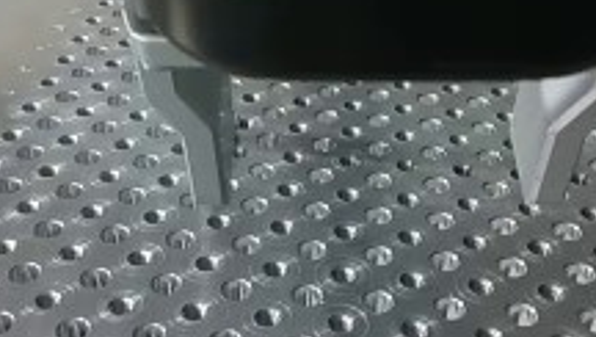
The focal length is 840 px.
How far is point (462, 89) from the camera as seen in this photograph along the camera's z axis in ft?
1.116

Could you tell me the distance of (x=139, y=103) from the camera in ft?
1.060

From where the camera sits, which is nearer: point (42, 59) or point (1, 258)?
point (1, 258)

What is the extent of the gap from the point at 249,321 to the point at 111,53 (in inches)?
6.65

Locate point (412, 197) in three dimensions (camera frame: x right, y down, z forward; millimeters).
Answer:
(38, 10, 278)

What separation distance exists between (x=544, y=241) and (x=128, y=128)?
0.151m

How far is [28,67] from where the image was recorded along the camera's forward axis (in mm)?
342

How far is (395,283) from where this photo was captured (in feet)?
0.797

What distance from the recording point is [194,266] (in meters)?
0.246

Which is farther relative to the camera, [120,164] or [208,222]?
[120,164]

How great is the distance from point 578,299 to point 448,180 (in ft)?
0.210

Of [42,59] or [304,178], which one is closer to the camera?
[304,178]

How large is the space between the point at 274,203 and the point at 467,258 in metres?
0.064

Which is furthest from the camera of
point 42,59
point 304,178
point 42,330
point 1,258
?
point 42,59

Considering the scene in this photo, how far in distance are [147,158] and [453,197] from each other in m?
0.106

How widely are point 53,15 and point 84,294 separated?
190 millimetres

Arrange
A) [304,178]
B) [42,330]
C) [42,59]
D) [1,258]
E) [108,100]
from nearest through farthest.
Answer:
1. [42,330]
2. [1,258]
3. [304,178]
4. [108,100]
5. [42,59]

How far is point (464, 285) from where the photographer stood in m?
0.243

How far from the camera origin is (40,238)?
25.4cm

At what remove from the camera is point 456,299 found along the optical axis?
23.8 cm

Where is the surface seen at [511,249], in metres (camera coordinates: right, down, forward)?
(0.066, 0.025, 0.257)

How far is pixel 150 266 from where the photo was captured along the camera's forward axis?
245 mm

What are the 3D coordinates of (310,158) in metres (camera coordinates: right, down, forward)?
(0.004, -0.003, 0.294)
